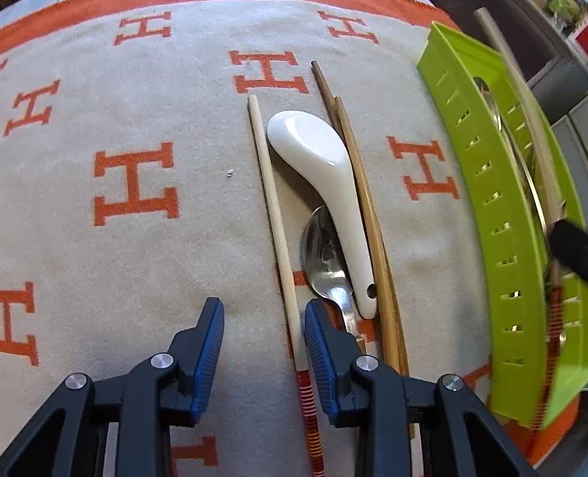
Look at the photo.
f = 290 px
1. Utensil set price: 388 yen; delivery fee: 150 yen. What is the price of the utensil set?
The utensil set costs 388 yen.
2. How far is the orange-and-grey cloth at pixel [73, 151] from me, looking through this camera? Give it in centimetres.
13 centimeters.
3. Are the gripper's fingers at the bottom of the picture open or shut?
Open
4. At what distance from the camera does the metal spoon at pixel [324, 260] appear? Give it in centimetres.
14 centimeters.
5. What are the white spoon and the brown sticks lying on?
A patterned cloth
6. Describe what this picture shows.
A black gripper reaches over a pale cloth with orange H shapes, where chopsticks and spoons lie near a green slotted container.
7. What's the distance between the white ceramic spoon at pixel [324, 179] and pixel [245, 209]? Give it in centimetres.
4 centimeters.
